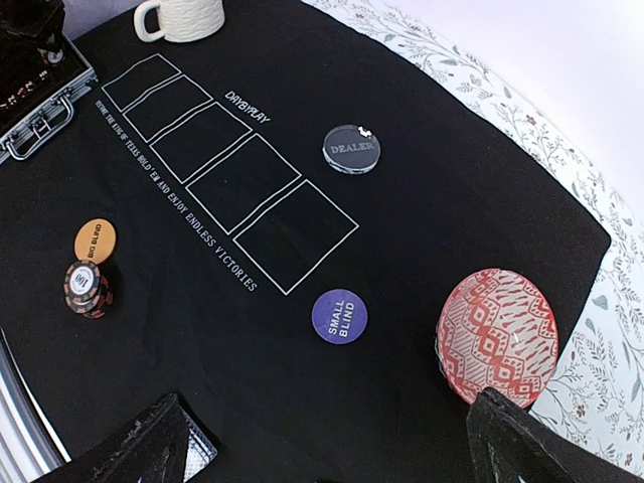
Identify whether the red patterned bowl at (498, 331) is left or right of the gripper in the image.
Right, that's it.
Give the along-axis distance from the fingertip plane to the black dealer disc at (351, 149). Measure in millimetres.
Roughly 294mm ahead of the tips.
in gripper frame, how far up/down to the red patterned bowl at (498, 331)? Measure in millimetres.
You'd move 109mm down.
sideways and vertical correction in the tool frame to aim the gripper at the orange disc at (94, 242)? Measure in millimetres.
You'd move 225mm to the left and 36mm down.
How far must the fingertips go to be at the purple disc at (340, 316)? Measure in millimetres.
190mm in a straight line.
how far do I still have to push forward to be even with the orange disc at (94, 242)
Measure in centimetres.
Approximately 19cm.
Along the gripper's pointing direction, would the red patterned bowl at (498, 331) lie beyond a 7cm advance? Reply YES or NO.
YES
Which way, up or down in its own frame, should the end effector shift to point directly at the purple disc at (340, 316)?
It's down.
